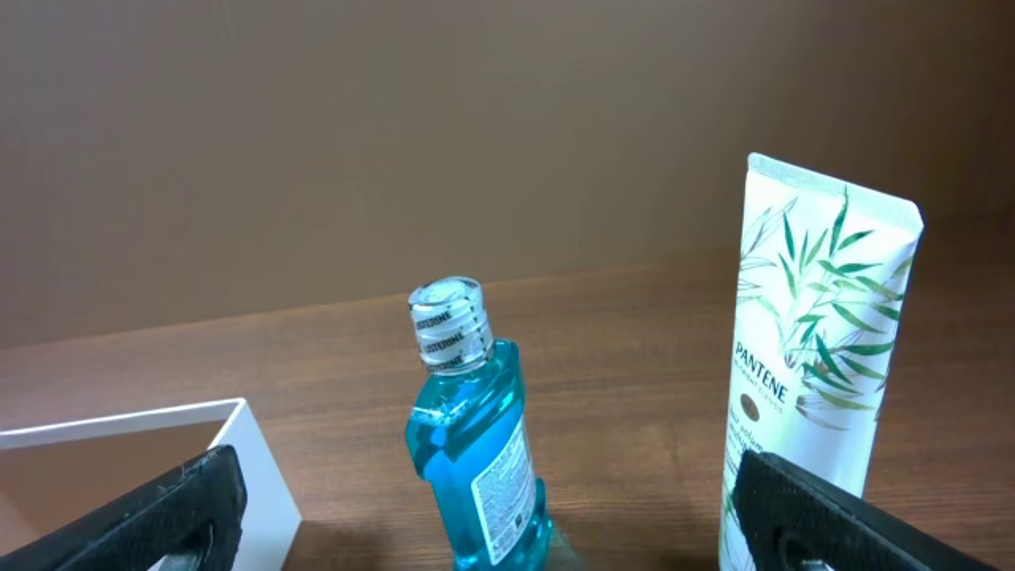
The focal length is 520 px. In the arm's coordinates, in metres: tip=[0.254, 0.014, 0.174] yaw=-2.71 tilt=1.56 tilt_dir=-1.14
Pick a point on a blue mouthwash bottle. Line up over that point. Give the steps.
Blue mouthwash bottle: pixel (467, 438)
Where the gripper would land: below the picture
Gap right in the picture ≈ -0.026 m
Gap up in the picture ≈ 0.092 m
Picture right, in the arm's axes = (cos(yaw), sin(yaw)) = (cos(-2.71), sin(-2.71)) = (-0.908, -0.418)
Picture up, in the arm's axes = (-sin(yaw), cos(yaw)) = (0.418, -0.908)
Move = gap right · picture right + gap up · picture up = -0.026 · (-0.908, -0.418) + 0.092 · (0.418, -0.908) = (0.062, -0.073) m
Target = tip + move = (0.254, 0.014) + (0.062, -0.073) = (0.316, -0.059) m
Distance to move = √(0.062² + (-0.073)²) = 0.096 m
Lined up before the move (within 0.02 m)? 0.096 ≥ 0.02, so no
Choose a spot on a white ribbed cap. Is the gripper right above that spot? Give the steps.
White ribbed cap: pixel (446, 302)
Where the gripper would land: below the picture
Gap right in the picture ≈ -0.026 m
Gap up in the picture ≈ 0.112 m
Picture right, in the arm's axes = (cos(yaw), sin(yaw)) = (cos(-2.71), sin(-2.71)) = (-0.908, -0.418)
Picture up, in the arm's axes = (-sin(yaw), cos(yaw)) = (0.418, -0.908)
Move = gap right · picture right + gap up · picture up = -0.026 · (-0.908, -0.418) + 0.112 · (0.418, -0.908) = (0.070, -0.091) m
Target = tip + move = (0.254, 0.014) + (0.070, -0.091) = (0.324, -0.077) m
Distance to move = √(0.070² + (-0.091)²) = 0.115 m
Lined up (within 0.02 m)? 0.115 ≥ 0.02, so no
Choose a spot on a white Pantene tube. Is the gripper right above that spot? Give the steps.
White Pantene tube: pixel (830, 238)
Where the gripper would land: below the picture
Gap right in the picture ≈ 0.098 m
Gap up in the picture ≈ 0.069 m
Picture right, in the arm's axes = (cos(yaw), sin(yaw)) = (cos(-2.71), sin(-2.71)) = (-0.908, -0.418)
Picture up, in the arm's axes = (-sin(yaw), cos(yaw)) = (0.418, -0.908)
Move = gap right · picture right + gap up · picture up = 0.098 · (-0.908, -0.418) + 0.069 · (0.418, -0.908) = (-0.060, -0.104) m
Target = tip + move = (0.254, 0.014) + (-0.060, -0.104) = (0.194, -0.090) m
Distance to move = √((-0.060)² + (-0.104)²) = 0.120 m
Lined up (within 0.02 m)? 0.120 ≥ 0.02, so no
